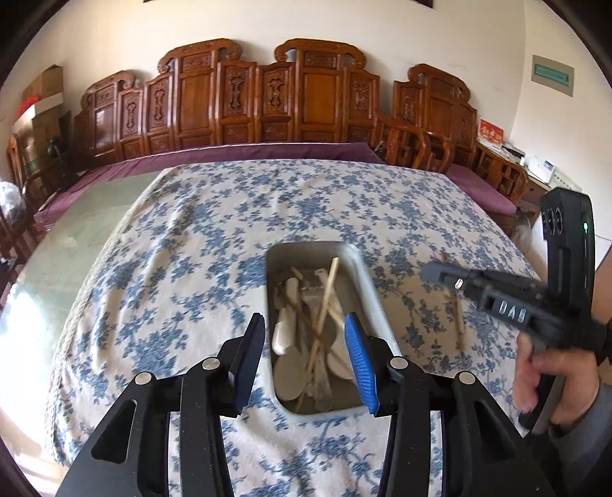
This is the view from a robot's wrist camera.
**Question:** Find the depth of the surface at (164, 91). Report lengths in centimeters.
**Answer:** Depth: 92.9 cm.

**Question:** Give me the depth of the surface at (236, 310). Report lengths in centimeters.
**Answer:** The surface at (236, 310) sits about 28.8 cm away.

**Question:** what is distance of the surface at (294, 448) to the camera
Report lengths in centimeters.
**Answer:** Depth: 17.4 cm.

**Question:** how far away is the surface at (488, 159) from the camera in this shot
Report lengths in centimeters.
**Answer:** I'd say 111.9 cm.

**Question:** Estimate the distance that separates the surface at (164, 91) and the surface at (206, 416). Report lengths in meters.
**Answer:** Looks like 1.580 m.

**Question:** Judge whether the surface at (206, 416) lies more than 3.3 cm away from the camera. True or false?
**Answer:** True.

